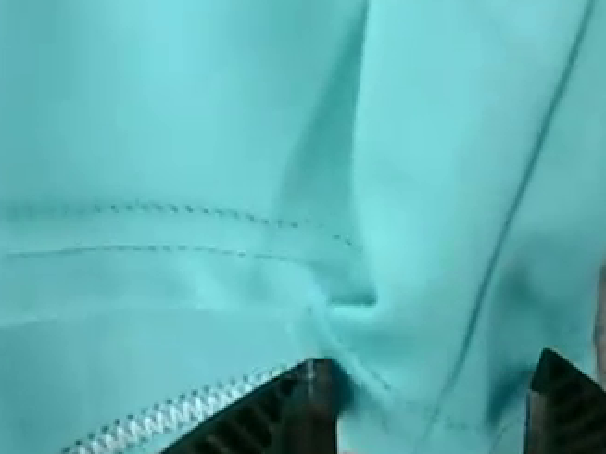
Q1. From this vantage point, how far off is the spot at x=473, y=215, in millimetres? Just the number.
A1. 121

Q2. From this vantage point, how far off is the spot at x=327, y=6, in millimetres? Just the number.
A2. 131

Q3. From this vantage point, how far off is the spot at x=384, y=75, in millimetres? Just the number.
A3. 121

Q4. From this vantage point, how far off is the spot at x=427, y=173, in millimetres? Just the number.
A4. 122

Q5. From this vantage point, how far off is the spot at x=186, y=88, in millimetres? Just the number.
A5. 139

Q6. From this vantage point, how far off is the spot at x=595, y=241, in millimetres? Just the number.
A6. 129

